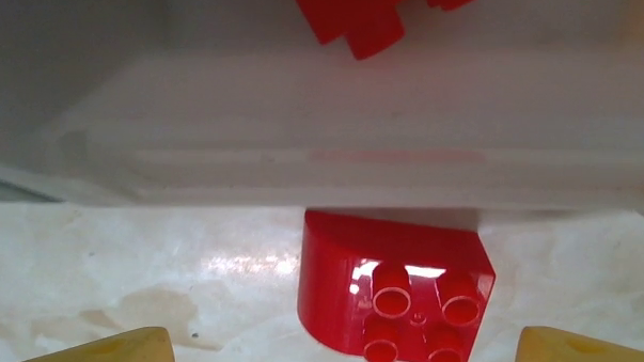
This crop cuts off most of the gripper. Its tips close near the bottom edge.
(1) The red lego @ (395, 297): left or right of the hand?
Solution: right
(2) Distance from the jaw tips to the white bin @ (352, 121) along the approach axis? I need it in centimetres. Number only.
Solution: 2.7
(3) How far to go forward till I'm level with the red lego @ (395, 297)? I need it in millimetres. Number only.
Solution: 10
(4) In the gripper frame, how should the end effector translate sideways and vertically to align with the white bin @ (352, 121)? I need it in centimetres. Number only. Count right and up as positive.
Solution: [0.2, 4.4]
